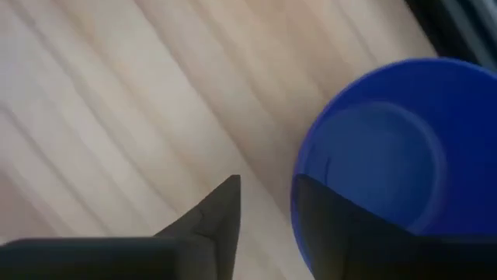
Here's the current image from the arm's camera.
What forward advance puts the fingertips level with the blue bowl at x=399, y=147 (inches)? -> approximately 1.6 inches
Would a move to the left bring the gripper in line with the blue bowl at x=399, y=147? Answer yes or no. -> no
